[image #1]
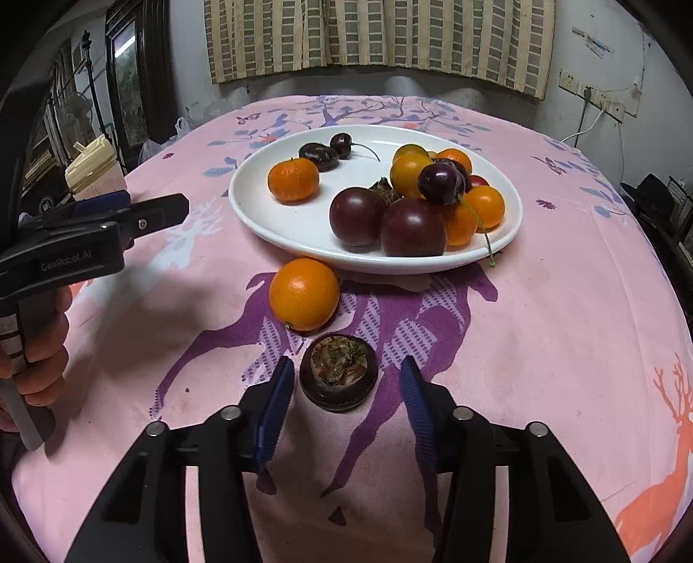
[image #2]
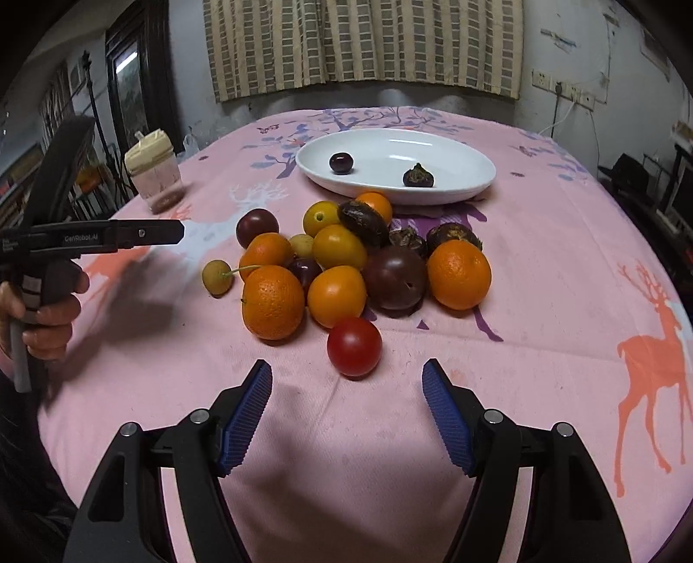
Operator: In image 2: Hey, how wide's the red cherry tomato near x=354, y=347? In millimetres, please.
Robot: About 31mm.
